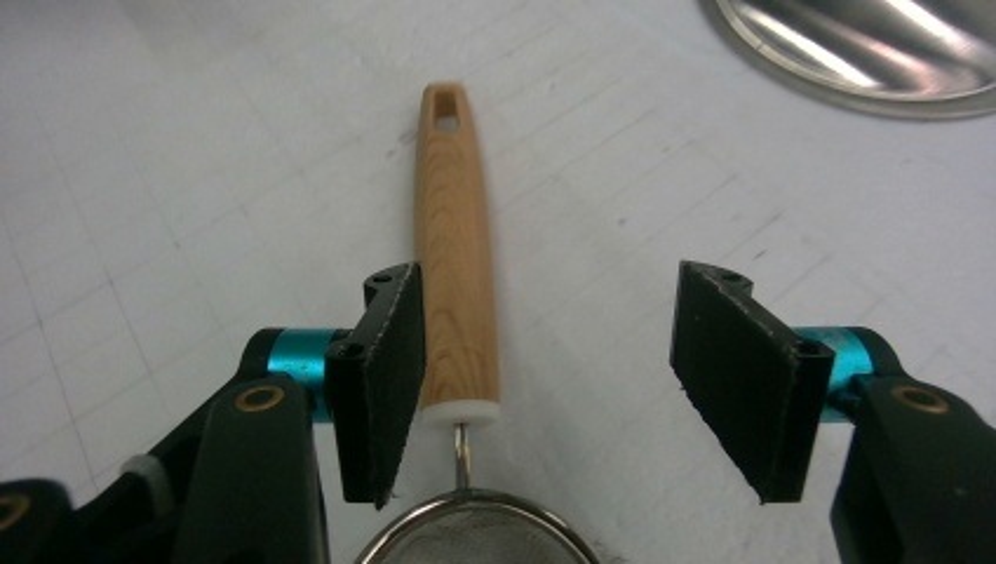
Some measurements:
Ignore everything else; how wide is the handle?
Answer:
2.2 centimeters
